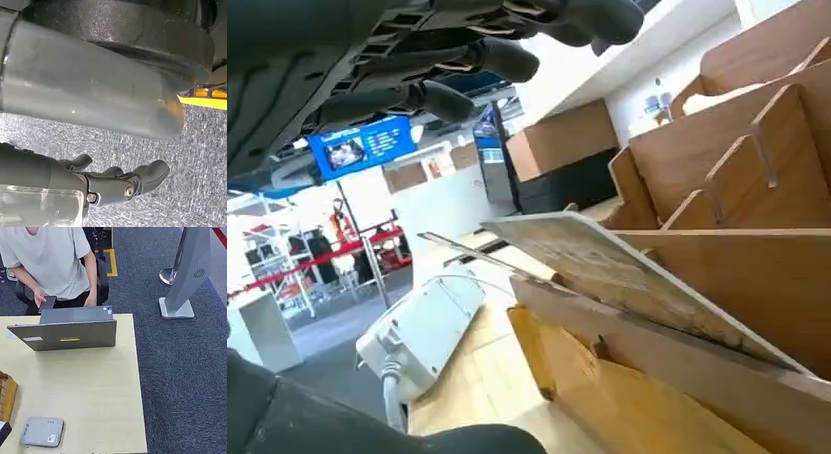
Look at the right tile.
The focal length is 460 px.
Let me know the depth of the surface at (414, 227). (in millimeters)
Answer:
About 1553 mm.
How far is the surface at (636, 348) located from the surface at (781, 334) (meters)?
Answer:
About 0.035 m, straight-line.
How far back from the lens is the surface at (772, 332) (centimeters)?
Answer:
I'd estimate 10.4 cm.
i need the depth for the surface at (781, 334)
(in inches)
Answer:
About 4.0 in.
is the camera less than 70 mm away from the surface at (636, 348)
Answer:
No
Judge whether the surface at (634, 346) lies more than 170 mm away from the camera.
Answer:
No
